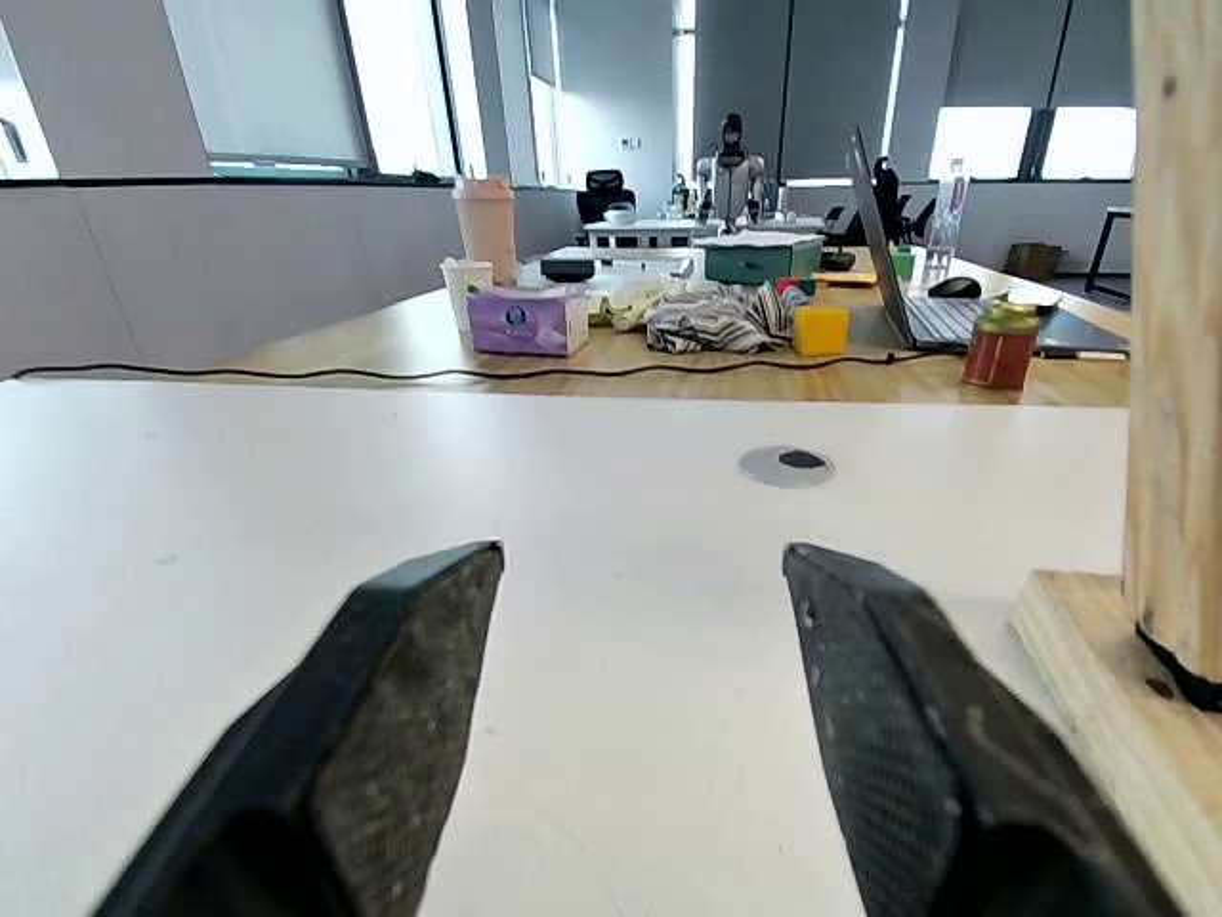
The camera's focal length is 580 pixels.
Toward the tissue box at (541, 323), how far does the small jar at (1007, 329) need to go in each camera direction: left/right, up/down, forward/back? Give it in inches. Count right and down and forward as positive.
(-16.9, -2.4, 7.0)
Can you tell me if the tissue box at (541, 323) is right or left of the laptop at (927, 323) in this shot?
left
